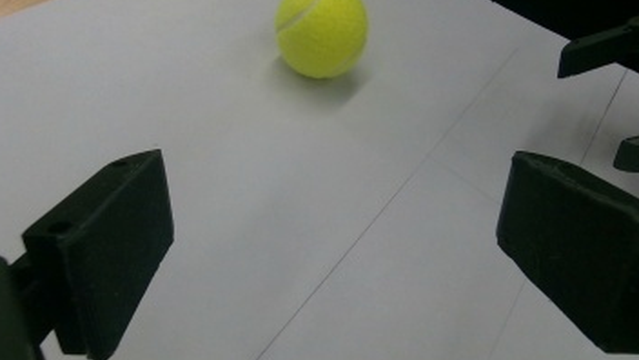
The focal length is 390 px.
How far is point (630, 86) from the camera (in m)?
0.369
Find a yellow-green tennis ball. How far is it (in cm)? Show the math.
Location: (322, 26)
Opposite edges: (276, 32), (365, 32)
Apparent size = 365 - 276 = 89 px
Physical size: about 6.0 cm
Distance from the camera = focal length * physical size / apparent size = 390 * 6.0 / 89 = 26.3 cm
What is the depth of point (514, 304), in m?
0.223
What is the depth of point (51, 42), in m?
0.277
